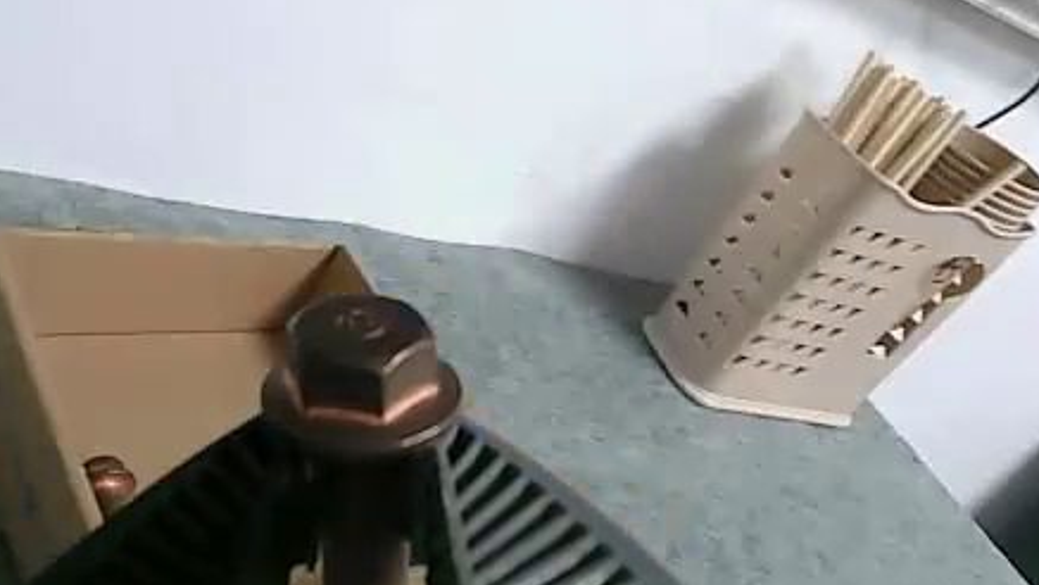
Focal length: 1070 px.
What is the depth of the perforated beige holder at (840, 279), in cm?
57.3
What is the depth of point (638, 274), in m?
0.69
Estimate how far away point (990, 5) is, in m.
0.57
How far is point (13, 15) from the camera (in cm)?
42.3
